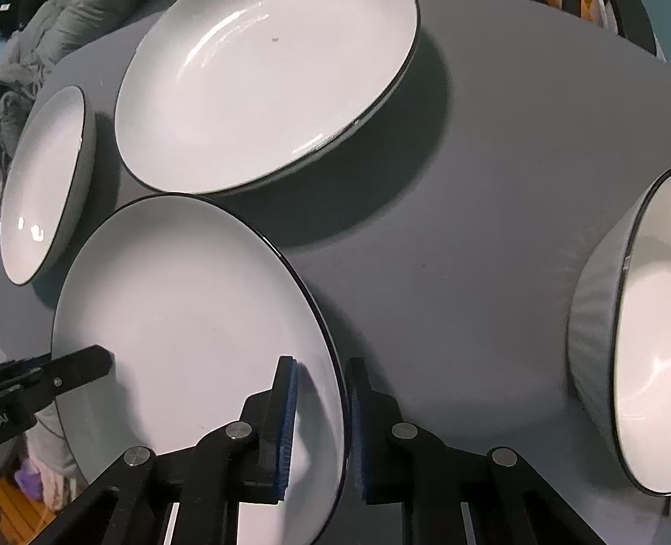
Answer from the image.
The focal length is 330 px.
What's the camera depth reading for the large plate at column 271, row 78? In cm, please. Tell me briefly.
Around 15.8 centimetres.
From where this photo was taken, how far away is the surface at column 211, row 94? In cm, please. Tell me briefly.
Its depth is about 16.5 centimetres.
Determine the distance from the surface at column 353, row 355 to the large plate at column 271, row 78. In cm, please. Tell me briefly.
Around 15.6 centimetres.
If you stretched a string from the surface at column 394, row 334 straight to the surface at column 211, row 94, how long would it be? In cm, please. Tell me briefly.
Looks like 16.9 centimetres.
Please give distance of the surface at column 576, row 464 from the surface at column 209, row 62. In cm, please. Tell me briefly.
About 33.0 centimetres apart.
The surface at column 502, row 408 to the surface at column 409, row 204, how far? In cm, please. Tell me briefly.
~11.5 centimetres
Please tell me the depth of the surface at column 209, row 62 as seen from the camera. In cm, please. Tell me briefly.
Around 16.8 centimetres.
